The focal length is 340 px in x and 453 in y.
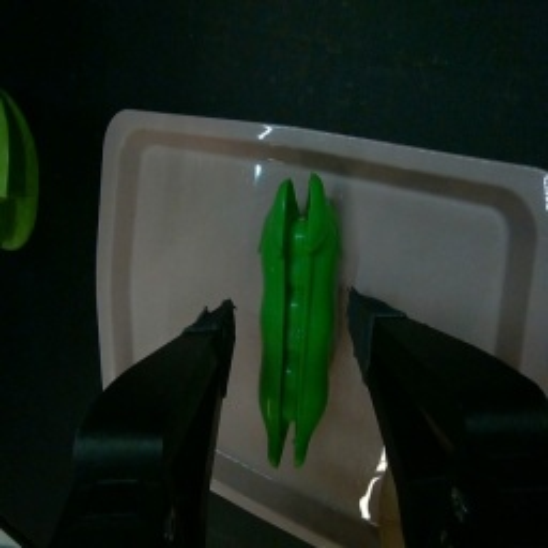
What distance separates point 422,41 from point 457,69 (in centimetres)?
1.6

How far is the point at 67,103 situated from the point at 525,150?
0.252 m

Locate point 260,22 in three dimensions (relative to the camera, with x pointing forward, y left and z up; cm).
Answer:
(15.9, 0.6, 9.0)

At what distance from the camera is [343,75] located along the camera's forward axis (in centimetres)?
14.7

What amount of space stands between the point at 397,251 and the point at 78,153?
0.665 ft

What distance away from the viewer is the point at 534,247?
0.411ft

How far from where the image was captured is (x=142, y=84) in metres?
0.192

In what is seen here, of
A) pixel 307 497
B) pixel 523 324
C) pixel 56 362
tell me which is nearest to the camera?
pixel 523 324

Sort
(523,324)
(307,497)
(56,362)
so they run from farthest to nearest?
(56,362) → (307,497) → (523,324)

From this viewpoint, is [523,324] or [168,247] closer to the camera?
[523,324]

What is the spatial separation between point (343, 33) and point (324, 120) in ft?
0.093

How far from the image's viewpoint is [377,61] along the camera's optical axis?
0.141 m

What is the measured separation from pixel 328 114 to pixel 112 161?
125mm

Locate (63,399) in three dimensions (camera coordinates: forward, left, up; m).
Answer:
(0.261, 0.165, -0.073)

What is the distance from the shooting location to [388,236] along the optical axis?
0.148m

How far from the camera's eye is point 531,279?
0.415ft

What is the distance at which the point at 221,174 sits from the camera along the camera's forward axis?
177 millimetres

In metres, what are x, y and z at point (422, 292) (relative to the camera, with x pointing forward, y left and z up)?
(0.145, -0.065, -0.006)

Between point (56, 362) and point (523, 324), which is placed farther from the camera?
point (56, 362)

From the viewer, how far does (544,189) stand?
11.9cm

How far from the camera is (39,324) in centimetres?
26.0

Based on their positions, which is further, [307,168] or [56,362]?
[56,362]

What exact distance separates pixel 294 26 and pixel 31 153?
185mm
